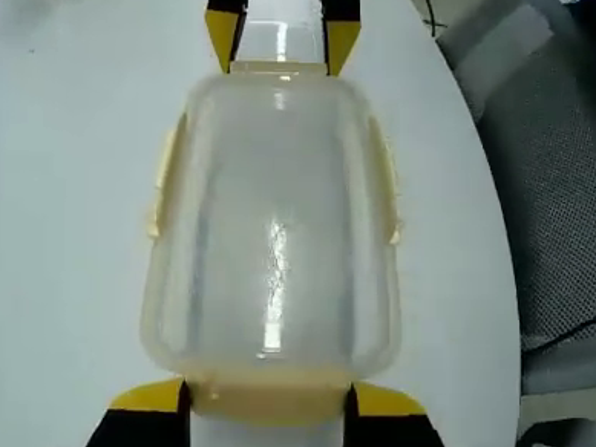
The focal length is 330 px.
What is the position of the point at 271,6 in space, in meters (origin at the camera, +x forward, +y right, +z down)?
(0.370, -0.029, -0.295)

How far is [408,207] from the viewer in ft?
0.845

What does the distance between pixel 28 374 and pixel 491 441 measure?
38.0cm

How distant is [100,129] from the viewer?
10.57 inches

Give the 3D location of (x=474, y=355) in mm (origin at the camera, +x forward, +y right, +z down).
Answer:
(212, 140, 101)

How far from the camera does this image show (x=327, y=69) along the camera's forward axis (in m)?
0.188

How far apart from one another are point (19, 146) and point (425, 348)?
0.446 metres

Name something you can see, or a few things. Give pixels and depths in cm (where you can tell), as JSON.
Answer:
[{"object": "end latch", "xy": [267, 394], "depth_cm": 10.7}, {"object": "clear plastic food container", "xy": [271, 222]}, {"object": "grey mesh chair", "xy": [581, 205]}, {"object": "white round table", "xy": [14, 238], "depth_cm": 21.6}]

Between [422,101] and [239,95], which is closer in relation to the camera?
[239,95]

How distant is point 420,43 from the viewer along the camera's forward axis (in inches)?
14.31

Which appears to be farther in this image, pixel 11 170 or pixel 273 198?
pixel 11 170

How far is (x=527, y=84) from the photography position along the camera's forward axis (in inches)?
10.68

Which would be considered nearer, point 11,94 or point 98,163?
point 98,163

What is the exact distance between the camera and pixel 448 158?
11.18 inches

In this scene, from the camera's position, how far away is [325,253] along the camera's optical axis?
189 millimetres

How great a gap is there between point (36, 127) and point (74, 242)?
0.575 ft

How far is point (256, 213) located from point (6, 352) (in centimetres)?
24.9

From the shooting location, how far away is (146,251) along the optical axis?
224 millimetres
